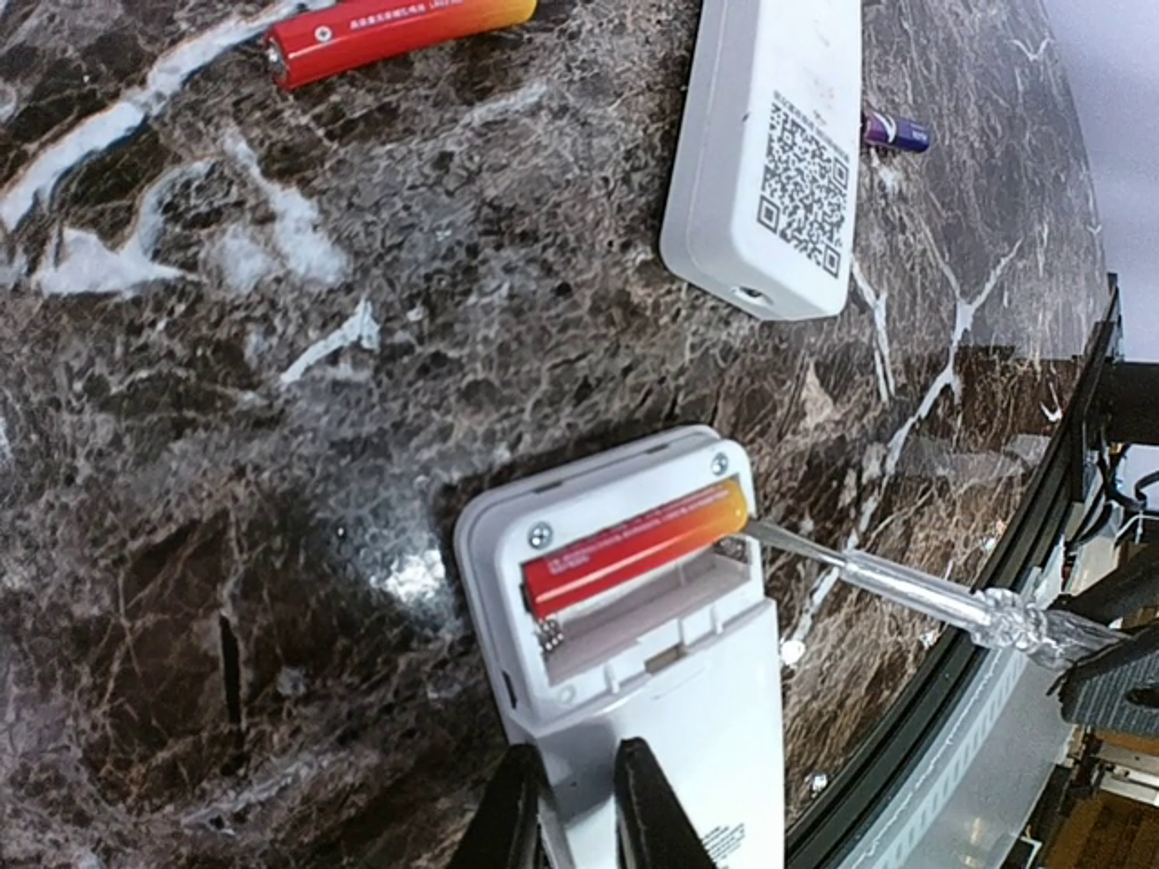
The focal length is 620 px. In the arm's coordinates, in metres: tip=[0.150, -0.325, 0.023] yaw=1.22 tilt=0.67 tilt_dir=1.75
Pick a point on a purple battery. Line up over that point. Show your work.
Purple battery: pixel (888, 131)
Going straight down, the gripper lands at: (578, 766)
Offset right in the picture ≈ 0.107 m
Offset up in the picture ≈ 0.130 m
Picture right, in the arm's axes = (cos(yaw), sin(yaw)) = (cos(1.22), sin(1.22)) = (0.344, 0.939)
Picture up, in the arm's axes = (-sin(yaw), cos(yaw)) = (-0.939, 0.344)
Move = offset right · picture right + offset up · picture up = 0.107 · (0.344, 0.939) + 0.130 · (-0.939, 0.344) = (-0.085, 0.145) m
Goal = tip + move = (0.150, -0.325) + (-0.085, 0.145) = (0.065, -0.180) m
Distance to move = √((-0.085)² + 0.145²) = 0.168 m
Lined up to begin with (within 0.02 m)? 0.168 ≥ 0.02, so no
